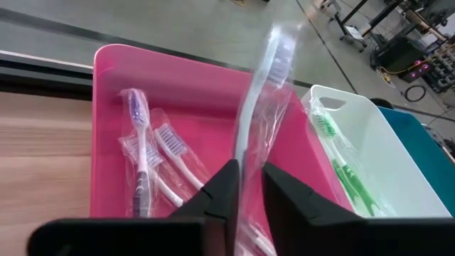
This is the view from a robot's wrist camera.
Please tell me how far I should go up or down in the gripper's own frame to center on the pink bin seen at (196, 89). (in mm) No need to be exact. Spell it out.
Up eighteen millimetres.
I need the approach-axis distance from the fingertips to the pink bin seen at (196, 89). (in mm) No need to be exact. Spell it out.
One hundred eighteen millimetres.
On which side, left or right, of the fingers is the white bin seen at (391, 170)?
Right.
